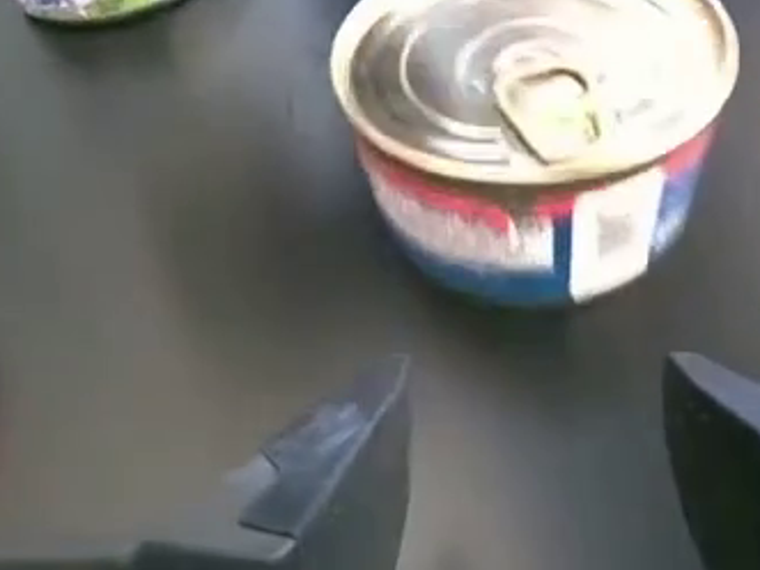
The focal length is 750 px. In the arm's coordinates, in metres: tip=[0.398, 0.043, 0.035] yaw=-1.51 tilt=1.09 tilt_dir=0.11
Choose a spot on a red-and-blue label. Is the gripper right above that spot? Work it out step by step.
Red-and-blue label: pixel (492, 237)
Going straight down, the gripper lands at: (550, 508)
Offset right in the image: about -0.008 m
Offset up in the image: about 0.044 m
Image right, in the arm's axes = (cos(yaw), sin(yaw)) = (cos(-1.51), sin(-1.51)) = (0.061, -0.998)
Image up, in the arm's axes = (-sin(yaw), cos(yaw)) = (0.998, 0.061)
Move = offset right * image right + offset up * image up = -0.008 * (0.061, -0.998) + 0.044 * (0.998, 0.061) = (0.043, 0.011) m
Target = tip + move = (0.398, 0.043) + (0.043, 0.011) = (0.441, 0.054) m
Length of the move = sqrt(0.043^2 + 0.011^2) = 0.044 m
Lined up (within 0.02 m)? 0.044 >= 0.02, so no
